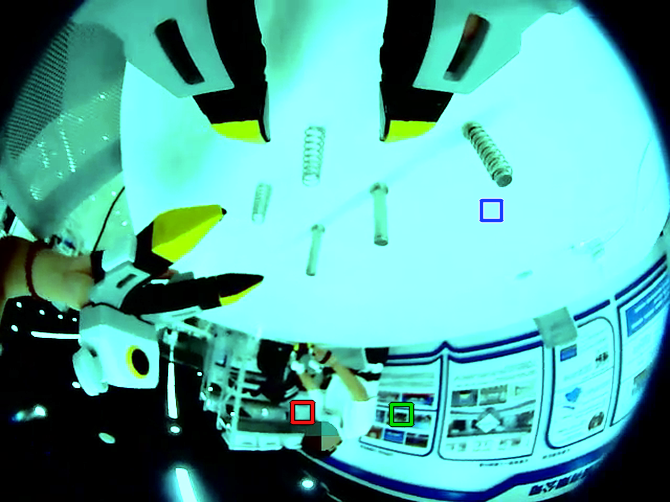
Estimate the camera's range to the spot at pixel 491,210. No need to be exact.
It's about 19 centimetres away.

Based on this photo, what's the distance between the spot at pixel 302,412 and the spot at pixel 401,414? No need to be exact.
It comes to 121 centimetres.

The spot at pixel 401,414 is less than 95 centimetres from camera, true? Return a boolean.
False

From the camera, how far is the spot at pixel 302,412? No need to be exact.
Depth: 217 centimetres.

